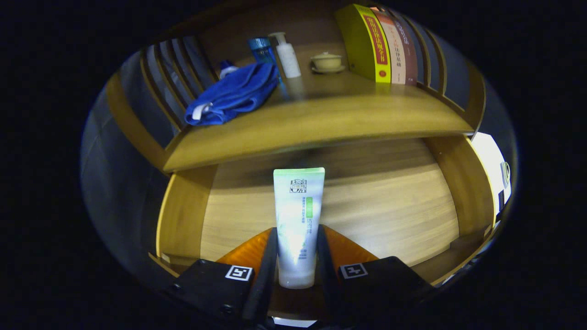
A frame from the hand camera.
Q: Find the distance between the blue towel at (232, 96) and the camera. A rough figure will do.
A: 191 mm
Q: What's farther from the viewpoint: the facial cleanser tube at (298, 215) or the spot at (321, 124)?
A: The spot at (321, 124)
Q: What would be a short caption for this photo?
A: Gripper holding a tube near a shelf
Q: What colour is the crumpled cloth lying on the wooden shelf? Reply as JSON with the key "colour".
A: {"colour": "blue"}
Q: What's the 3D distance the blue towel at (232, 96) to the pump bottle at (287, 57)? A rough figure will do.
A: 223 mm
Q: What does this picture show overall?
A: A fisheye view shows a gripper holding an upright tube in front of wooden shelving that holds a cloth, bottles, a small lidded pot and books.
